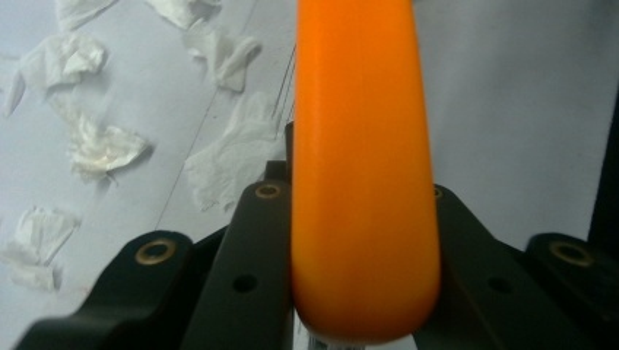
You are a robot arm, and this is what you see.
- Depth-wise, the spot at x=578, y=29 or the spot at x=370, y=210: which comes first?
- The spot at x=370, y=210 is closer.
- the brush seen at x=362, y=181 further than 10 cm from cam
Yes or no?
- No
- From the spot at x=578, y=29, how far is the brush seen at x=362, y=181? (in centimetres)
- Roughly 18.3 cm.
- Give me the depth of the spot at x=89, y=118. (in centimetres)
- It's 18.9 cm away.
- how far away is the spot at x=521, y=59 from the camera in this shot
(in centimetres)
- Roughly 16.5 cm from the viewpoint.
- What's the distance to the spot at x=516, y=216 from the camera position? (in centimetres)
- 14.9 cm from the camera.
